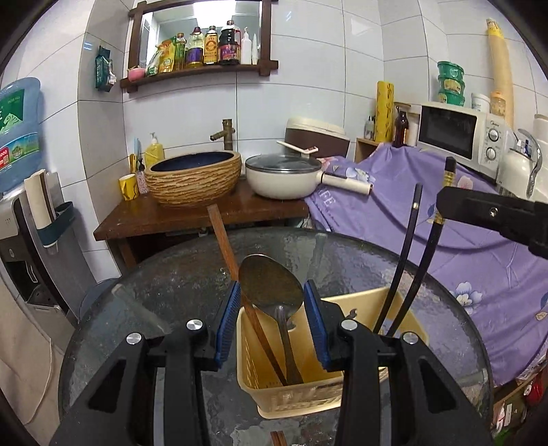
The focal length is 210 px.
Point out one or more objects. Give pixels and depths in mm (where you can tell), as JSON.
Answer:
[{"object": "wide oval bowl", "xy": [271, 285], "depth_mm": 130}, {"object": "reddish-brown wooden chopstick", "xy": [224, 240], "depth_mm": 137}, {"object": "wooden stand", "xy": [192, 213], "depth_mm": 668}, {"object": "round dark textured-glass tabletop", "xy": [164, 285]}, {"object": "white lidded pan", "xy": [283, 178], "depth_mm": 668}, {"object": "woven-pattern basin", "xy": [194, 180], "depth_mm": 618}]

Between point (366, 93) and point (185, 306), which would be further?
point (366, 93)

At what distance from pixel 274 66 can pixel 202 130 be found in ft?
1.584

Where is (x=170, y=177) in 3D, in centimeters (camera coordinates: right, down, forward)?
(-32.6, -16.9, 59.5)

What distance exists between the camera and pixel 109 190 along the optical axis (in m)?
0.690

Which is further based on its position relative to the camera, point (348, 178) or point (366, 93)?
point (366, 93)

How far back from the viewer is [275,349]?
17.3 cm

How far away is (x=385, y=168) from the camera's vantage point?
0.851 meters

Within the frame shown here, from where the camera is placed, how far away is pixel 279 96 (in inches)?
36.12

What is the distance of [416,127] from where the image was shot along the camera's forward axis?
2.486 feet

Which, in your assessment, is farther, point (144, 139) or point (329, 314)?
point (144, 139)

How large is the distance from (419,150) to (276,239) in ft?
2.594

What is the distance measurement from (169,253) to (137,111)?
840 mm

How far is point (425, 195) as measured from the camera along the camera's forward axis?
26.01 inches

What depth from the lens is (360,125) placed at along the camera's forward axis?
1.082m

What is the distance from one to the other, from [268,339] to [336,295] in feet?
0.781

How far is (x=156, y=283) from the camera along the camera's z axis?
384mm

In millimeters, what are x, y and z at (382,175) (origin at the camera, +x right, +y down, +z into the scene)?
(482, -244, 813)
